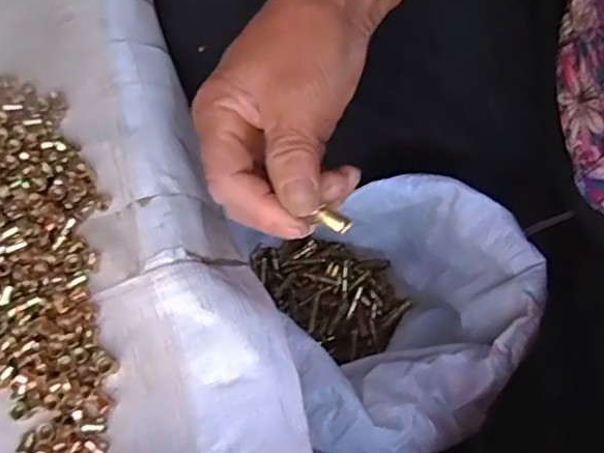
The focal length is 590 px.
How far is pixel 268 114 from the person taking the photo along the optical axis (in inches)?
10.60

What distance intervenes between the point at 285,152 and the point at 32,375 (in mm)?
176

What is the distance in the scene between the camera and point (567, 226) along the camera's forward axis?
500mm

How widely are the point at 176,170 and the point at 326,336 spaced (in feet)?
1.16

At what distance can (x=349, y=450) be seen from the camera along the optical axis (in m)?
0.42

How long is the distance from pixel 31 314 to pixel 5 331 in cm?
1.5

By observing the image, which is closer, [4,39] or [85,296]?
[85,296]

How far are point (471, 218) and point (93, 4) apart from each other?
0.33 meters

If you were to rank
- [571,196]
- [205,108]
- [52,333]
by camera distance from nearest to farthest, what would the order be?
[205,108] < [52,333] < [571,196]

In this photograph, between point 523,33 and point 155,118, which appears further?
point 523,33

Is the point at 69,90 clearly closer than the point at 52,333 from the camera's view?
No

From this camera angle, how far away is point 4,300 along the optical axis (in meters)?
0.32

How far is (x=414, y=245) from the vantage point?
592 mm

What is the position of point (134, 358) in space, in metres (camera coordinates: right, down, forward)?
(-0.090, 0.071, 0.313)

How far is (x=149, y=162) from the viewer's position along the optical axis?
1.108 ft

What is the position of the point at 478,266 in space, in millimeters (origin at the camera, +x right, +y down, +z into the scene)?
(155, 36, 523)

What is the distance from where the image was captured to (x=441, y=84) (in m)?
0.45

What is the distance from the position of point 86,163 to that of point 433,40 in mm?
255

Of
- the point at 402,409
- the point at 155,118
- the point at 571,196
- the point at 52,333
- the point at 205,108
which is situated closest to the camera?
the point at 205,108

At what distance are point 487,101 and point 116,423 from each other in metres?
0.34

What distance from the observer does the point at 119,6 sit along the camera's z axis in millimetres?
378

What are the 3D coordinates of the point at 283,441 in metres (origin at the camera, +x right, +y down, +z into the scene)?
(-0.010, 0.112, 0.303)

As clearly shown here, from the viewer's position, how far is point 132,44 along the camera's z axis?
368mm
